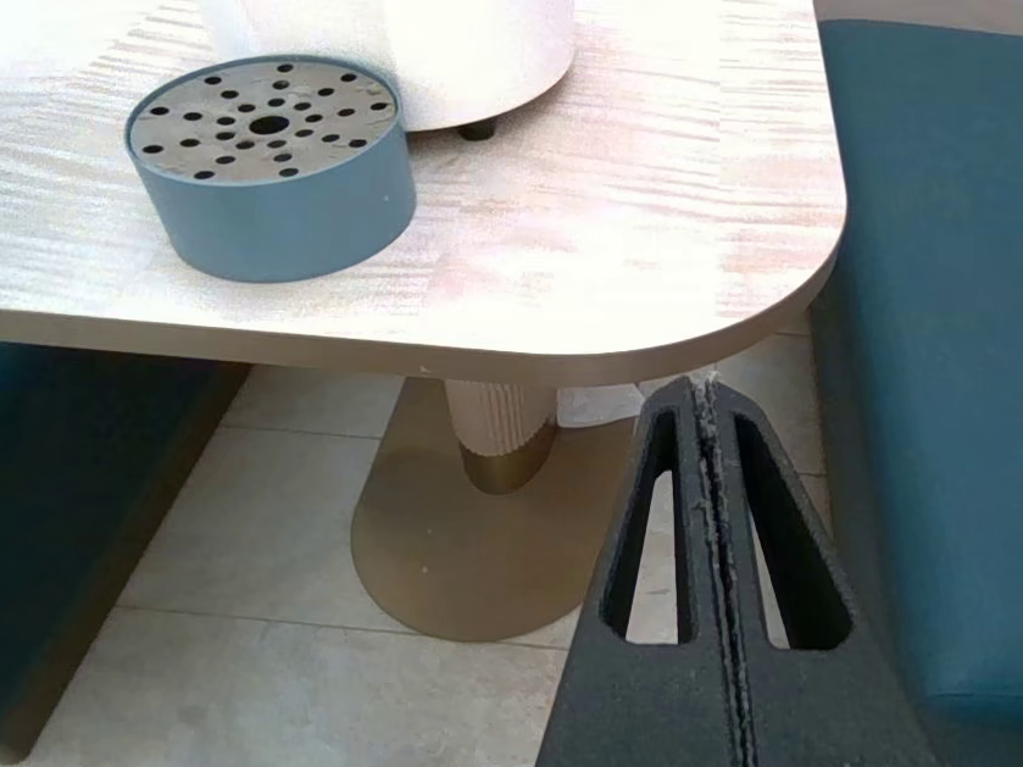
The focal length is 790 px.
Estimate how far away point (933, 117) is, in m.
1.101
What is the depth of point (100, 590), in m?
1.009
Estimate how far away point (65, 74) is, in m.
0.476
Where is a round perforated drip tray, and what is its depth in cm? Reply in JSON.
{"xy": [262, 120], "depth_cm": 36.5}
